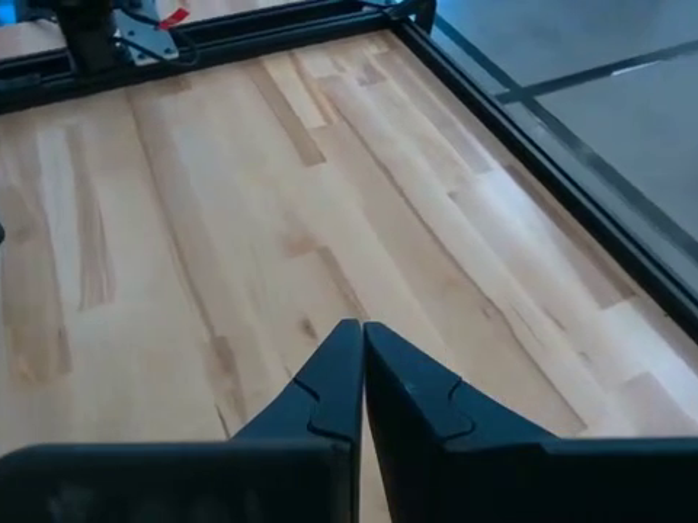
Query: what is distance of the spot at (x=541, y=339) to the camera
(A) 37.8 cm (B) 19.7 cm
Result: A
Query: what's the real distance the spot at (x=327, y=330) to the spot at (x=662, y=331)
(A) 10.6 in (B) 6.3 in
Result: A
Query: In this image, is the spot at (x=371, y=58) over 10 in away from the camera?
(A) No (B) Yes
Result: B
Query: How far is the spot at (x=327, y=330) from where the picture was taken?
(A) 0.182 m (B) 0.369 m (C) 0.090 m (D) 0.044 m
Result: B
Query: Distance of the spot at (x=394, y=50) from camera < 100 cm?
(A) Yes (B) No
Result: A
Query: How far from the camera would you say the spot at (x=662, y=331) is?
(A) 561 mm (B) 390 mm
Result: B
